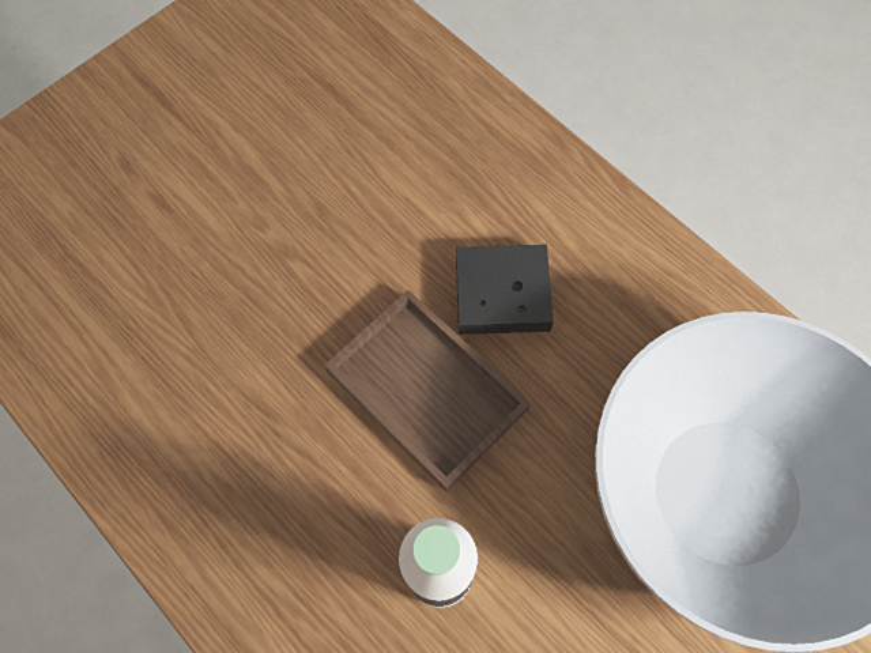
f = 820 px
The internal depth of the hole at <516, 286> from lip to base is 0.6cm.
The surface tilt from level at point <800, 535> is 38°.
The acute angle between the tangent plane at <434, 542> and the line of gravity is 90°.
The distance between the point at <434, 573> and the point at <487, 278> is 31.2cm.
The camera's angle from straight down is 22°.
